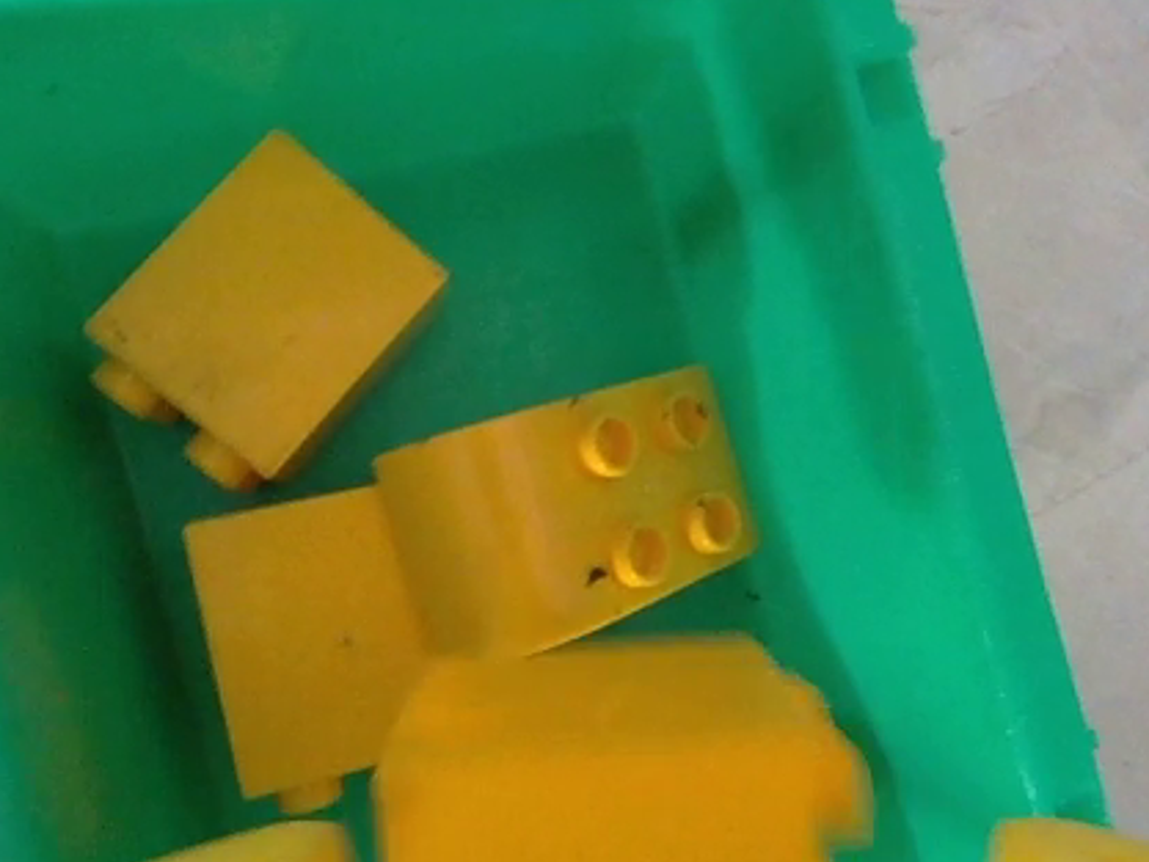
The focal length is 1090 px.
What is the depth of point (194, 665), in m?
0.172
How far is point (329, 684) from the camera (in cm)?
14.8
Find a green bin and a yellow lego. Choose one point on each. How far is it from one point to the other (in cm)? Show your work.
Green bin: pixel (604, 59), depth ≈ 16.3 cm
Yellow lego: pixel (254, 326), depth ≈ 14.8 cm
Gap in the image plane ≈ 6.3 cm
Depth gap = 16.3 − 14.8 = 1.5 cm
Total distance = √(gap in the image plane² + depth gap²) = √(6.3² + 1.5²) = 6.5 cm
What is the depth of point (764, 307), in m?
0.160
